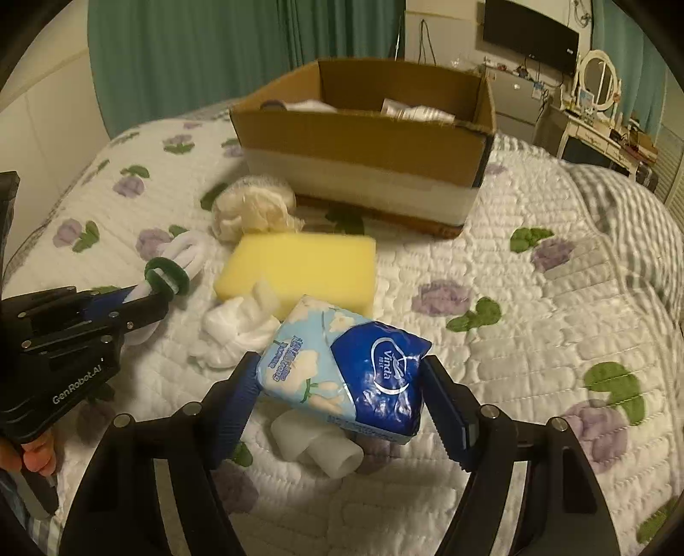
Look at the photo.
Operator: whats closer to the camera the point at (396, 363) or the point at (449, 307)
Robot: point at (396, 363)
Operator: How far does the camera sit from the point at (260, 70) in mm? Number only.
Robot: 1320
Operator: Judge whether the point at (328, 123) lies more than 83 millimetres away from the camera.
Robot: yes
